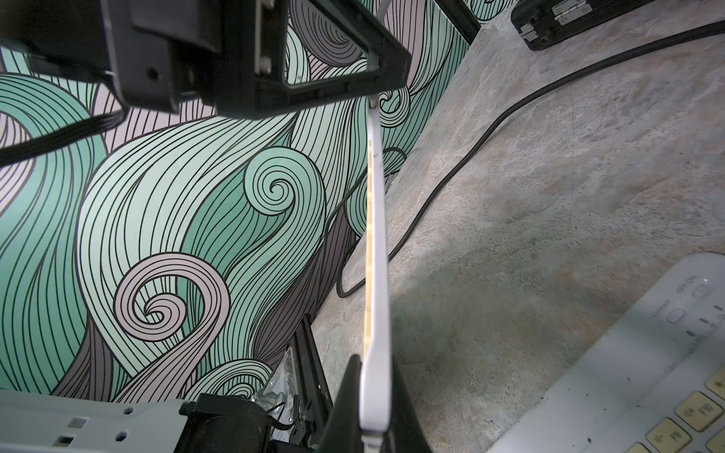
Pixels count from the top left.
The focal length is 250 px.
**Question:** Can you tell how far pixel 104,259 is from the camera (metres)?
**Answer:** 0.42 metres

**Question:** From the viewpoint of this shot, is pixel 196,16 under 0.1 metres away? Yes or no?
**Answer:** Yes

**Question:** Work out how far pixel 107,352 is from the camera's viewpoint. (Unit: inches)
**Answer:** 17 inches

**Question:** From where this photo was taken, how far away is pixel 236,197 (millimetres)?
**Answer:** 477 millimetres

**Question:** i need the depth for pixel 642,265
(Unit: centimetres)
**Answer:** 16 centimetres

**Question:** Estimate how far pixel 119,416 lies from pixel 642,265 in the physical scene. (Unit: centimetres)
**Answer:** 38 centimetres

